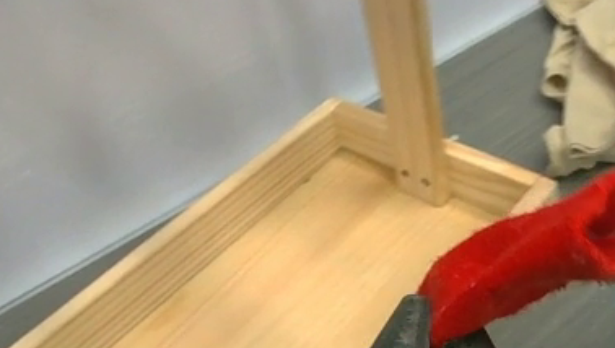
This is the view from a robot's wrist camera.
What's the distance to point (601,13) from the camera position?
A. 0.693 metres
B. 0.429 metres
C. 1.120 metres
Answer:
A. 0.693 metres
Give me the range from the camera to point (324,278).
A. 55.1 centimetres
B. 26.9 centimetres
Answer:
A. 55.1 centimetres
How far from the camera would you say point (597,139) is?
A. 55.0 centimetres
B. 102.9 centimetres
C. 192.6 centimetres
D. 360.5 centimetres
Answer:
A. 55.0 centimetres
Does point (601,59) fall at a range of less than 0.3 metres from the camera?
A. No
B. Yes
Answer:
A. No
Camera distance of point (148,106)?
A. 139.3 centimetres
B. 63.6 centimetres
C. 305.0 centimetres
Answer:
B. 63.6 centimetres
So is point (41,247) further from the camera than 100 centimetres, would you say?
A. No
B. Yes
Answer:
A. No
